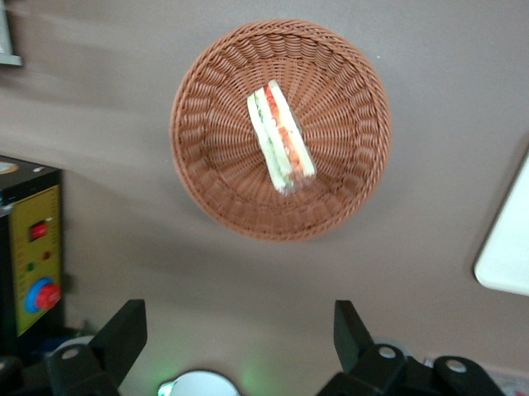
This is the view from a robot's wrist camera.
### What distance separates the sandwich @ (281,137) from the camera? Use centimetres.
about 38.3 centimetres

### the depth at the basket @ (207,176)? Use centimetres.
about 48.2 centimetres

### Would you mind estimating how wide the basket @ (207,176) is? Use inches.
about 11.4 inches

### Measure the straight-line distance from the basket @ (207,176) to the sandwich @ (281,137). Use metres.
about 0.150 metres

